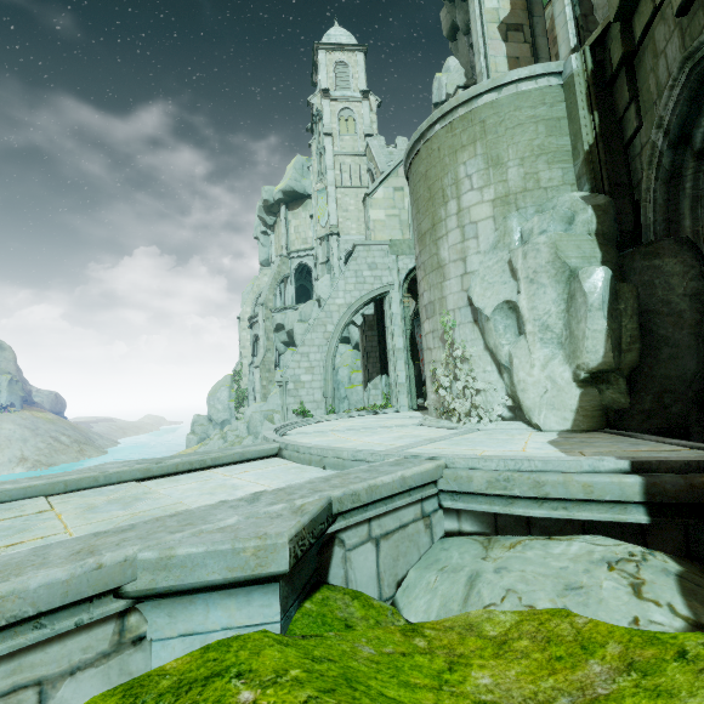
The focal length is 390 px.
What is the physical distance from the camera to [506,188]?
8.70 metres

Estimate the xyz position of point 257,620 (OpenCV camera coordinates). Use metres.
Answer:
(-0.62, 1.75, 2.53)

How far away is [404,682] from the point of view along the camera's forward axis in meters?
1.88

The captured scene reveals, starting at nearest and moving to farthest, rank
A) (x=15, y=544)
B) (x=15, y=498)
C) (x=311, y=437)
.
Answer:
1. (x=15, y=544)
2. (x=15, y=498)
3. (x=311, y=437)

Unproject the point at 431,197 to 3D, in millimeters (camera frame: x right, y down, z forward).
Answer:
(2055, -4035, 10115)

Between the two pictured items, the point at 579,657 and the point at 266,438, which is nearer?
the point at 579,657

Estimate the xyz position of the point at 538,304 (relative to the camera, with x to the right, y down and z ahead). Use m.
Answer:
(3.57, -0.93, 7.56)

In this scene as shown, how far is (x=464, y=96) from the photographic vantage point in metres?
9.24

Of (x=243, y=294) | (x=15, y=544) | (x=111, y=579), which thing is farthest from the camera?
(x=243, y=294)

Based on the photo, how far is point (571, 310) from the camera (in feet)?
23.6

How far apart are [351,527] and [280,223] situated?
150ft

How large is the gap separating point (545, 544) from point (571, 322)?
4.65 meters

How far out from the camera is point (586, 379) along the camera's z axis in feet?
23.4

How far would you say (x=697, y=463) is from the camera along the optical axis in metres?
3.70

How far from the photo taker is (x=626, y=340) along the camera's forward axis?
22.7 ft

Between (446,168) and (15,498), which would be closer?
(15,498)

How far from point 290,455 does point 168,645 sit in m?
4.09

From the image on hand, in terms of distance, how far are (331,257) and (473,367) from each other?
1181 inches

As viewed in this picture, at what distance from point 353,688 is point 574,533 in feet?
10.9

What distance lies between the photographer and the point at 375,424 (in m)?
11.7

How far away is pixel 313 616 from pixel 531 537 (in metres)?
2.49

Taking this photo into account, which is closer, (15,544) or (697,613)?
(697,613)

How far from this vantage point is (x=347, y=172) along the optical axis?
38.8 metres
